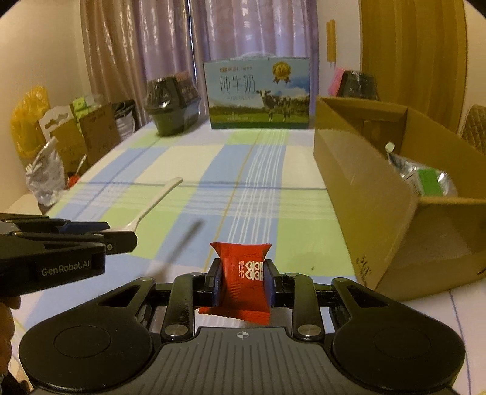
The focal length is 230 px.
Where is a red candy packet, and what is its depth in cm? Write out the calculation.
Position in the image: (243, 258)
Edges: (233, 318), (246, 244)
Span in pixels = sqrt((246 - 233)^2 + (318 - 244)^2) = 75 px
Real span: about 4.7 cm
Depth = focal length * real span / span in pixels = 230 * 4.7 / 75 = 14.4 cm
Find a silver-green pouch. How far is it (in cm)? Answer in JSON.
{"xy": [425, 179], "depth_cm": 14.3}
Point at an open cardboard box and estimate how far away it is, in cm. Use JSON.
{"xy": [358, 182], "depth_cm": 20.8}
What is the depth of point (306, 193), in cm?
35.2
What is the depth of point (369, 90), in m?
0.434
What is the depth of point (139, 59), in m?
1.273
